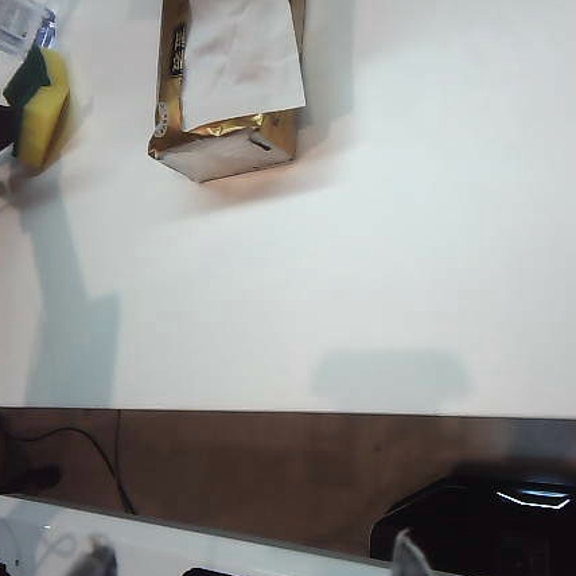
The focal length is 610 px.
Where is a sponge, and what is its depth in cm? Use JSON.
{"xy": [39, 89], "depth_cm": 60.4}
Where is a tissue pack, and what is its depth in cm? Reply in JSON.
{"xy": [257, 141], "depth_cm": 40.9}
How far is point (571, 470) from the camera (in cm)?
100.4
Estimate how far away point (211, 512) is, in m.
1.44
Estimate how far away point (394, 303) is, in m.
0.37
